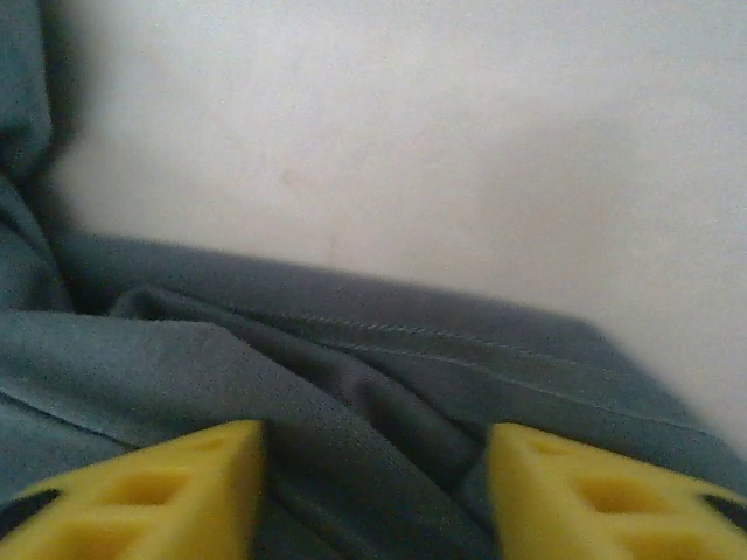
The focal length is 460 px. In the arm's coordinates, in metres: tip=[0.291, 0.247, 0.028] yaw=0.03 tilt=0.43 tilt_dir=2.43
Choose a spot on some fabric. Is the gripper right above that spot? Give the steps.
Fabric: at (135, 344)
Going straight down, the gripper lands at: (377, 443)
Offset right in the image ~ -0.044 m
Offset up in the image ~ 0.021 m
Image right, in the arm's axes = (cos(yaw), sin(yaw)) = (cos(0.03), sin(0.03)) = (1.000, 0.030)
Image up, in the arm's axes = (-sin(yaw), cos(yaw)) = (-0.030, 1.000)
Move = offset right * image right + offset up * image up = -0.044 * (1.000, 0.030) + 0.021 * (-0.030, 1.000) = (-0.045, 0.020) m
Goal = tip + move = (0.291, 0.247) + (-0.045, 0.020) = (0.246, 0.267) m
Distance to move = sqrt((-0.045)**2 + 0.020**2) = 0.049 m
Lined up (within 0.02 m)? 0.049 >= 0.02, so no
